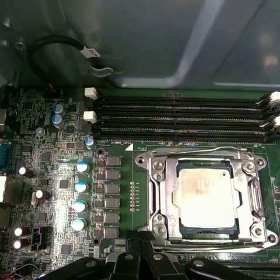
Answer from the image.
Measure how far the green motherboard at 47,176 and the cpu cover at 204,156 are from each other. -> about 123 millimeters
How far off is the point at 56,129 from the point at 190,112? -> about 110 millimeters
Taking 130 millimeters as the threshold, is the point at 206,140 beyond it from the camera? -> yes
